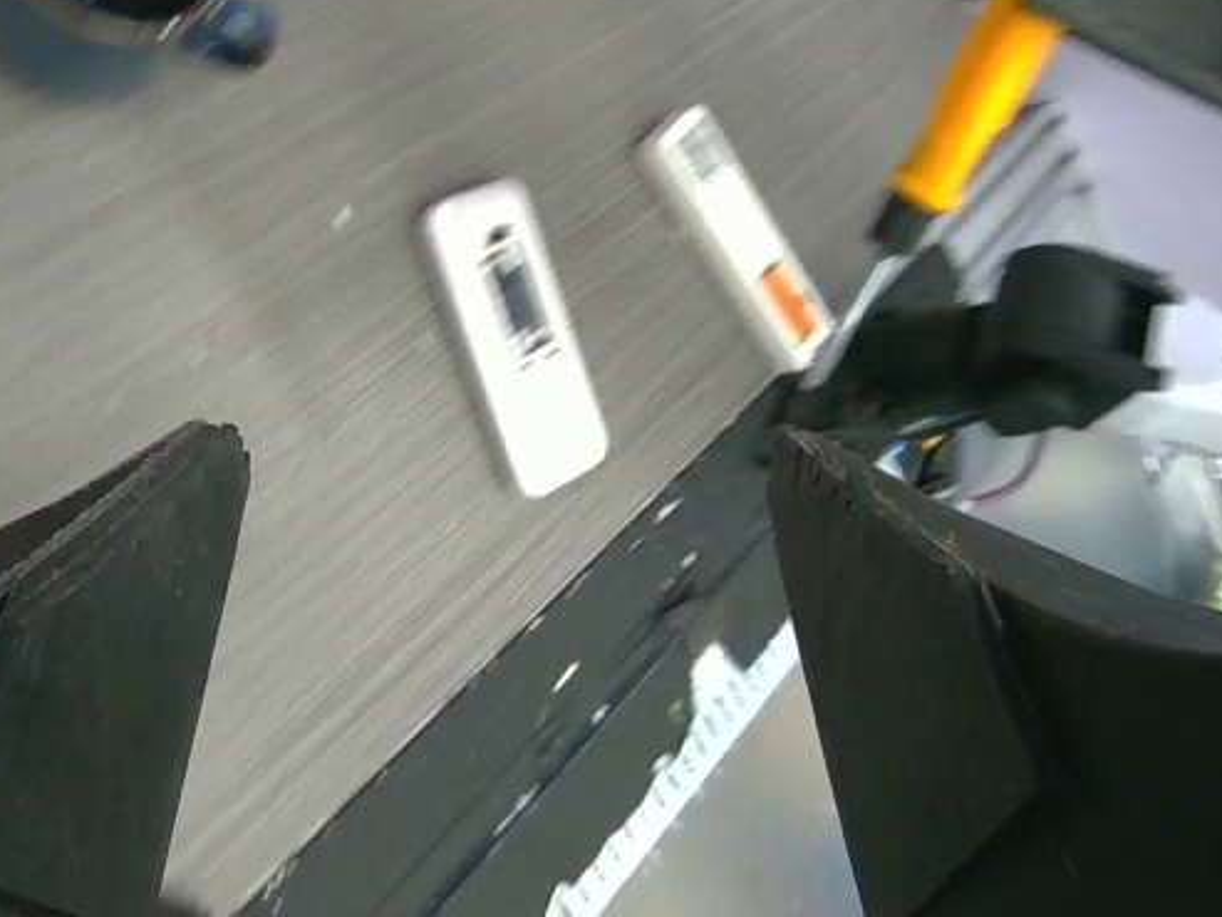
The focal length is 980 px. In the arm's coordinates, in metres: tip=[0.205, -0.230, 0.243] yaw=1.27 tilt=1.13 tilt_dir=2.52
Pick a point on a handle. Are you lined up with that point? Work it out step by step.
Handle: pixel (231, 35)
Spot straight below the gripper: (141, 467)
Error right in the image ≈ 0.002 m
Error up in the image ≈ 0.132 m
Image right, in the arm's axes = (cos(yaw), sin(yaw)) = (cos(1.27), sin(1.27)) = (0.296, 0.955)
Image up, in the arm's axes = (-sin(yaw), cos(yaw)) = (-0.955, 0.296)
Move = error right × image right + error up × image up = 0.002 × (0.296, 0.955) + 0.132 × (-0.955, 0.296) = (-0.125, 0.041) m
New position = tip + move = (0.205, -0.230) + (-0.125, 0.041) = (0.080, -0.189) m
Distance to move = √((-0.125)² + 0.041²) = 0.132 m
Lined up (within 0.02 m)? 0.132 ≥ 0.02, so no
